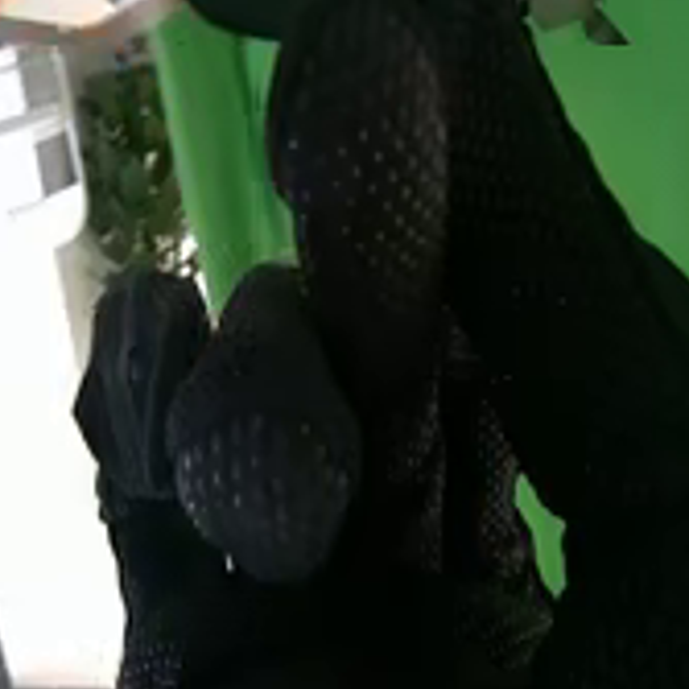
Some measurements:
What's nearer the camera in this picture, point (14, 204) or point (195, 233)?
=> Point (195, 233)
Distance from point (47, 645) to point (43, 476), in cm? No need to be exact. Say it as you would aloud.
=> Seventy-six centimetres
Where along the depth axis is point (113, 253), counting from the camera, in cm? No need to be exact. Say it as you would aloud.
=> Two hundred seventy-eight centimetres
What depth does the camera see point (43, 476) at, in cm? No need to be exact. Say it as you would aloud.
=> Two hundred ninety-three centimetres
